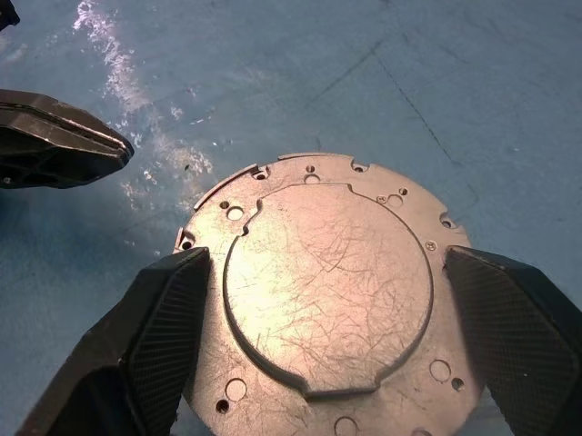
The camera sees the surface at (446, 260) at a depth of 4.0 inches.
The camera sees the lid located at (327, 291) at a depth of 3.7 inches.
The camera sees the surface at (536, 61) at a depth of 8.1 inches.
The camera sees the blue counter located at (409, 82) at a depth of 7.9 inches.
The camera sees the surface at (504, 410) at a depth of 3.0 inches.
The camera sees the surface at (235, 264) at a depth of 3.9 inches.
